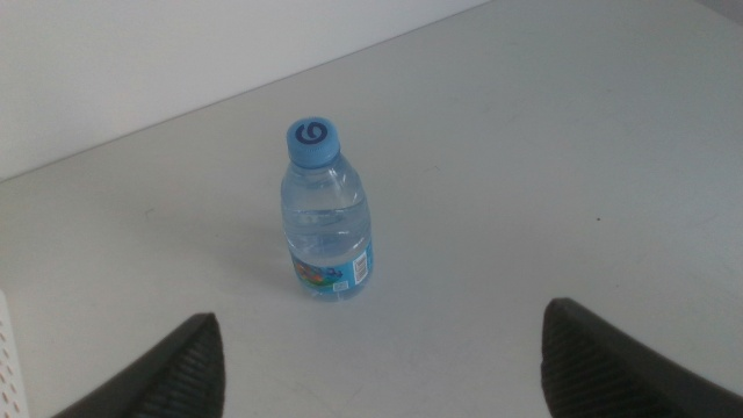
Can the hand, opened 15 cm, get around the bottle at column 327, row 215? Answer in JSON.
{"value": true}
